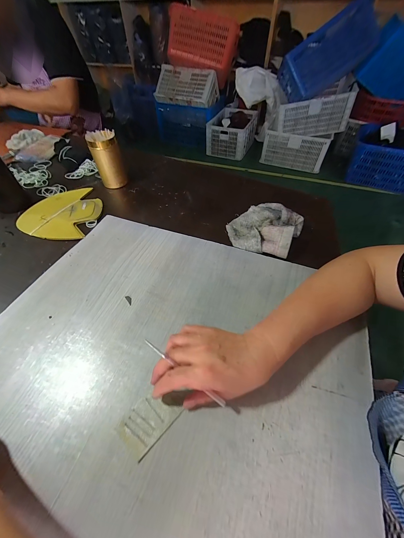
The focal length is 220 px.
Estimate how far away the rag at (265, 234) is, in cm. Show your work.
Edges: (226, 229), (302, 229)
Physical span ≈ 16.6 cm
Span in pixels = 302 − 226 = 76 px
Distance from the camera = focal length × physical span / span in pixels = 220 × 16.6 / 76 = 48.1 cm
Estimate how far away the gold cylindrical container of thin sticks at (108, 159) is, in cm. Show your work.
Edges: (98, 130), (117, 189)
Physical span ≈ 16.8 cm
Span in pixels = √((117 − 98)² + (189 − 130)²) = 62 px
Distance from the camera = focal length × physical span / span in pixels = 220 × 16.8 / 62 = 59.6 cm
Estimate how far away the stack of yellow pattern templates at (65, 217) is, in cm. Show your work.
Edges: (15, 226), (103, 208)
Physical span ≈ 22.2 cm
Span in pixels = √((103 − 15)² + (226 − 208)²) = 90 px
Distance from the camera = focal length × physical span / span in pixels = 220 × 22.2 / 90 = 54.3 cm
